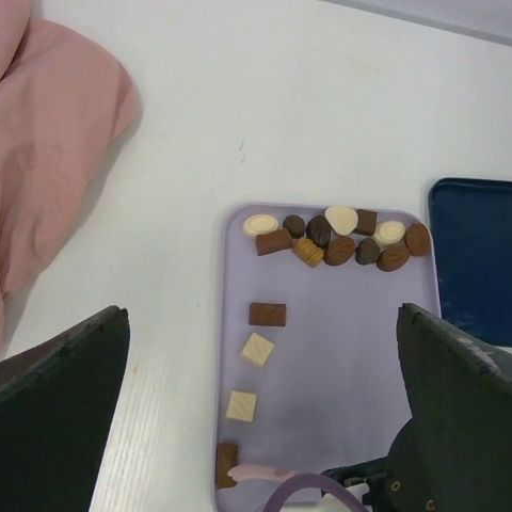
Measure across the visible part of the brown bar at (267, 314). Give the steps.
Physical size ≈ 3.6 cm
Edges: (249, 314), (286, 314)
Apparent size = 286 - 249 = 37 px
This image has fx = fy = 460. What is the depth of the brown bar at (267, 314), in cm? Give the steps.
Depth = focal length * physical size / apparent size = 460 * 3.6 / 37 = 44.8 cm
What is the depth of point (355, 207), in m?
0.500
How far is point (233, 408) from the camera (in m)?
0.409
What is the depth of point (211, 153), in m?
0.502
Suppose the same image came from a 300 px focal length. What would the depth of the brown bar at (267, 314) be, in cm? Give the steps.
Depth = focal length * physical size / apparent size = 300 * 3.6 / 37 = 29.2 cm
